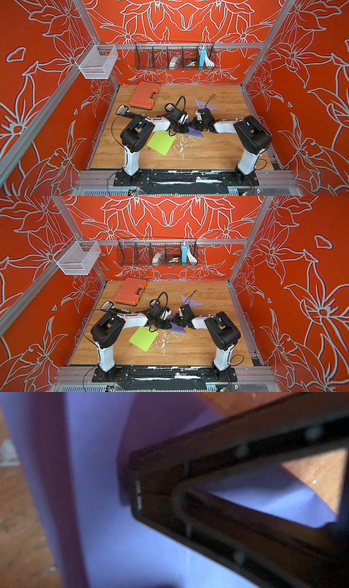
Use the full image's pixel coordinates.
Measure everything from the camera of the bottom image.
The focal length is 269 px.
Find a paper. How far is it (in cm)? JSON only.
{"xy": [89, 405], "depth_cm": 7.7}
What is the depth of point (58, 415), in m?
0.07
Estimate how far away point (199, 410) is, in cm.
9.9
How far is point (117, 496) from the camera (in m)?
0.08
